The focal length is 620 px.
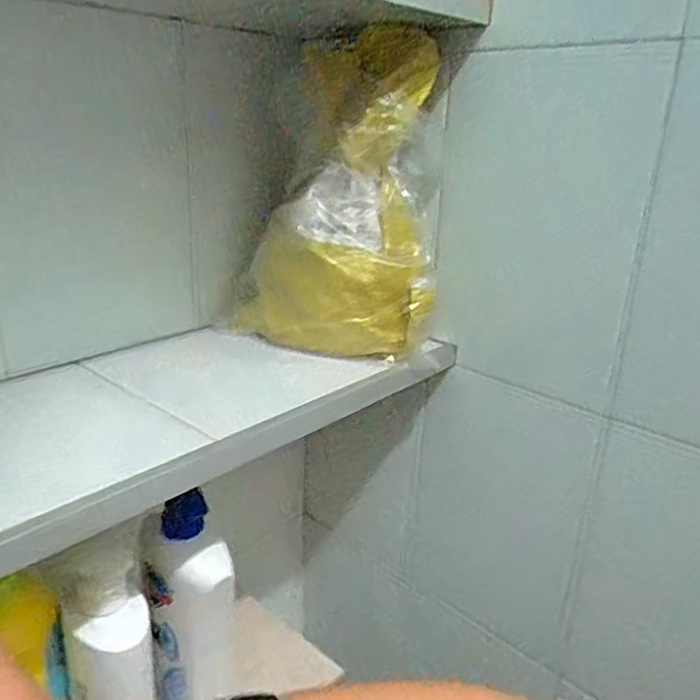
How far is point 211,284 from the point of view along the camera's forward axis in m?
0.679

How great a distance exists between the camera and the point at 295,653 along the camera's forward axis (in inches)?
25.84

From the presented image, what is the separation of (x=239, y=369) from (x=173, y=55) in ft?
1.019

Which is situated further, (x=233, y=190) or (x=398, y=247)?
(x=233, y=190)

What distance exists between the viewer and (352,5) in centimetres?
54.2

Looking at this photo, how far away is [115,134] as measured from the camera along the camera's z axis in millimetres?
625

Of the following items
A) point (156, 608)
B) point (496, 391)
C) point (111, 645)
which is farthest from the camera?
point (496, 391)

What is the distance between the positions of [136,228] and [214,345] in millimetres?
150

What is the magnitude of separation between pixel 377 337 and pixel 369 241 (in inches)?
3.55

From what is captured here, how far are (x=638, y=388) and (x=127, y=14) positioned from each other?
1.884 ft

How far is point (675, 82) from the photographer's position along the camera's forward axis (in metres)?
0.459

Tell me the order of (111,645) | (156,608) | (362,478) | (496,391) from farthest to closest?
(362,478)
(496,391)
(156,608)
(111,645)

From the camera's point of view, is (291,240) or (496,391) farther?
(496,391)

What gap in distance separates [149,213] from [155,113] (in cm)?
10.1

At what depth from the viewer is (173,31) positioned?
1.940 feet

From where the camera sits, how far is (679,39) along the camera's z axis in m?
0.453

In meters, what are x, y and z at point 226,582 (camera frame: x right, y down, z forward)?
(-0.109, 0.206, 0.550)

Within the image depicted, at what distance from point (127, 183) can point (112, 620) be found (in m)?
0.416

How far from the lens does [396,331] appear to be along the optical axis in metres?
0.592

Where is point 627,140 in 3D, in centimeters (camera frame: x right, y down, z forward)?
(23.6, -17.8, 52.9)

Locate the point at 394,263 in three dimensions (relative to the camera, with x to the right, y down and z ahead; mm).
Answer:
(41, -80, 573)

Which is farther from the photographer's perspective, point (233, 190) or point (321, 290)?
point (233, 190)

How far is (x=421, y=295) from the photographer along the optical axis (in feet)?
1.918
